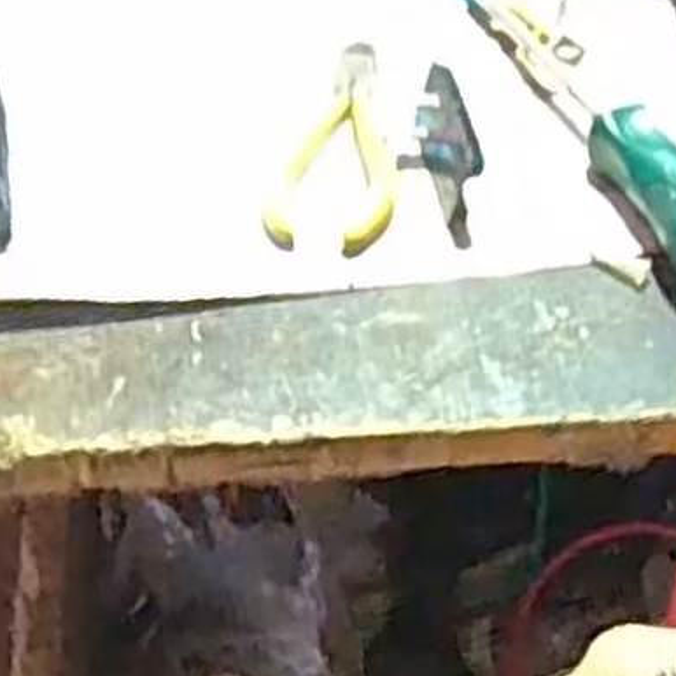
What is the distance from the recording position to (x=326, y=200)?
390 mm

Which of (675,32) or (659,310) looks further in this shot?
(675,32)

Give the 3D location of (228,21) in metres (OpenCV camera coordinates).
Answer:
(-0.038, -0.110, 0.457)

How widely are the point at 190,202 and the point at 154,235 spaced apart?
17mm

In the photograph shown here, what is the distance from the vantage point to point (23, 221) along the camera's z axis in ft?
1.26

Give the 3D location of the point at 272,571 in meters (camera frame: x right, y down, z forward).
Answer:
(-0.020, 0.074, 0.428)

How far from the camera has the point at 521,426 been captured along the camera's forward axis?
1.124 feet

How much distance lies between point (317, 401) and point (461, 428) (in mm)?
38

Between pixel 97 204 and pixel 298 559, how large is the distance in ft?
0.43

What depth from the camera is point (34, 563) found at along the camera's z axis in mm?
410

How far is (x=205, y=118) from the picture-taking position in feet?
1.37

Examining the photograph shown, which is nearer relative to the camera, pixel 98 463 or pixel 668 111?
pixel 98 463

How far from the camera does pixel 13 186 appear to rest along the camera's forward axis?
39.3 cm

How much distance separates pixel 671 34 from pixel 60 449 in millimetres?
264

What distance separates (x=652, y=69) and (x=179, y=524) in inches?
8.70

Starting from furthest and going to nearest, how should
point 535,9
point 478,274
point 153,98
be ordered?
point 535,9
point 153,98
point 478,274

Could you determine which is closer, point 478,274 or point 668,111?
point 478,274

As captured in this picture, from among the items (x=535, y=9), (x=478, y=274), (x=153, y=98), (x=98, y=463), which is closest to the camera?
(x=98, y=463)

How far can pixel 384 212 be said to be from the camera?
38.5 cm

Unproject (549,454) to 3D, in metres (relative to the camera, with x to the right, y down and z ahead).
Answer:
(0.055, 0.030, 0.345)

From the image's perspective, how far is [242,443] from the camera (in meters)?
0.34

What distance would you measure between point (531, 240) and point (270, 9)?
14.1cm

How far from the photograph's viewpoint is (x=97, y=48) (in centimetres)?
44.5
